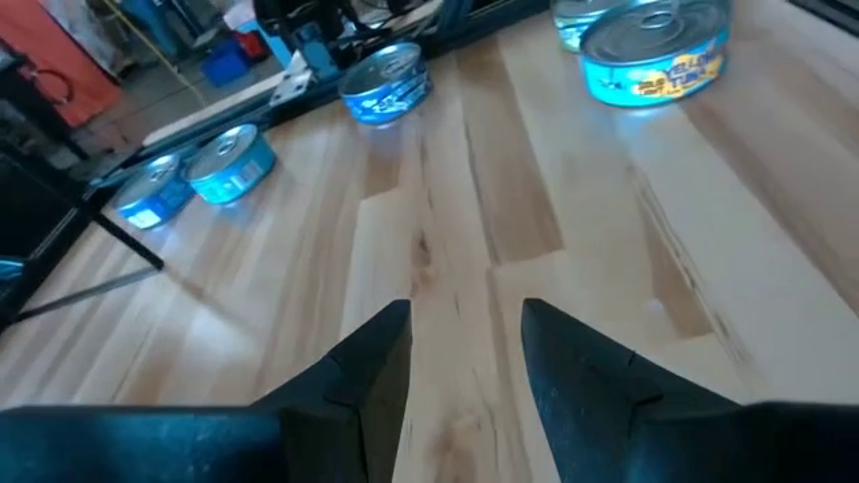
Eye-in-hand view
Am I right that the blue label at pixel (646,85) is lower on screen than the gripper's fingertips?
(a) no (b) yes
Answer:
a
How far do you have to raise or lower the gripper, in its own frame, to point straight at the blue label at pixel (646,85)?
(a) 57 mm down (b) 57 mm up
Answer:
b
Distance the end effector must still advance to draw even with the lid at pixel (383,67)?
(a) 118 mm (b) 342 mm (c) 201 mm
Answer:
b
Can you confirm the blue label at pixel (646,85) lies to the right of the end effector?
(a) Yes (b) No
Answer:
a
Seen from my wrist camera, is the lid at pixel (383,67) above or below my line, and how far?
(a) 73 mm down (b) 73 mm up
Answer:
b
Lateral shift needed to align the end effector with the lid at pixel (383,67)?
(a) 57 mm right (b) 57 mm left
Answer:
b
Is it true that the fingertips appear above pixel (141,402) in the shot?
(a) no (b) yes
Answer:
b
